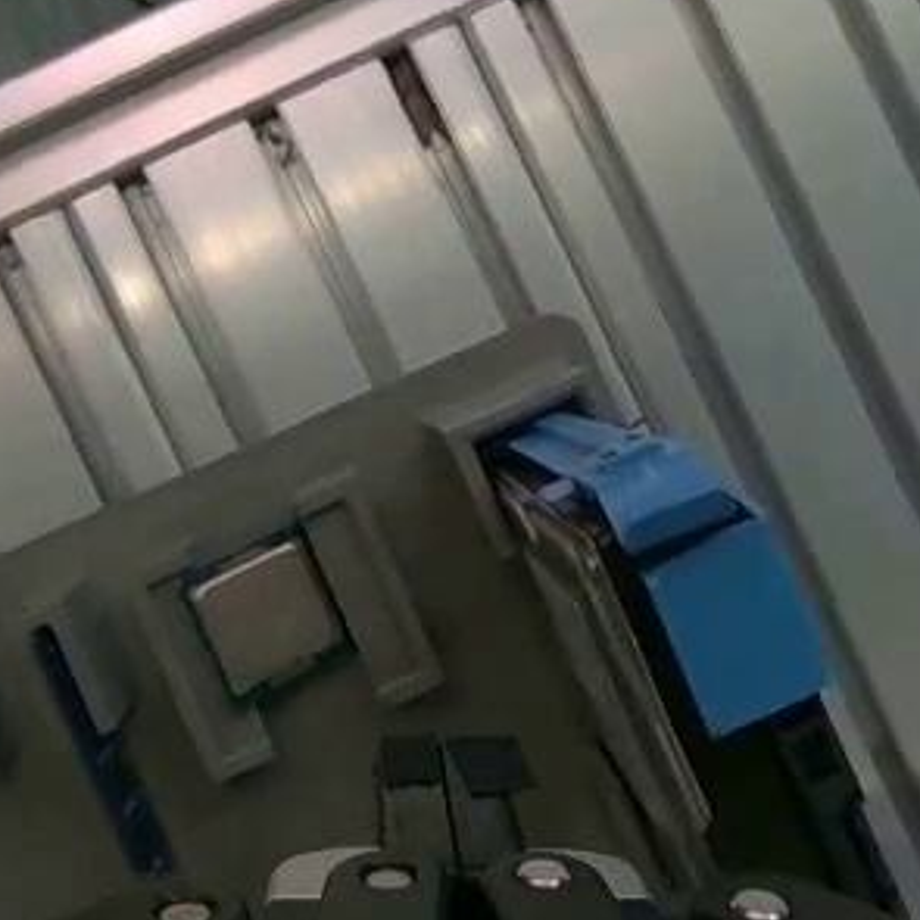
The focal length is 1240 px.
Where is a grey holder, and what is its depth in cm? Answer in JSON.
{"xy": [372, 444], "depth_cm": 32.7}
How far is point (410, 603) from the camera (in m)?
0.318
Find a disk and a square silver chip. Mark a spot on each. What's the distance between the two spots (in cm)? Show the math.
Disk: at (637, 587), depth ≈ 17.8 cm
Square silver chip: at (269, 625), depth ≈ 31.7 cm
Difference in the image plane ≈ 7.5 cm
Depth difference = 31.7 − 17.8 = 13.9 cm
Total distance = √(difference in the image plane² + depth difference²) = √(7.5² + 13.9²) = 15.8 cm
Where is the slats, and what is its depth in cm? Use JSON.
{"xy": [840, 85], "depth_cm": 34.2}
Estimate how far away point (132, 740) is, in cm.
32.3
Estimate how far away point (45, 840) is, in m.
0.323
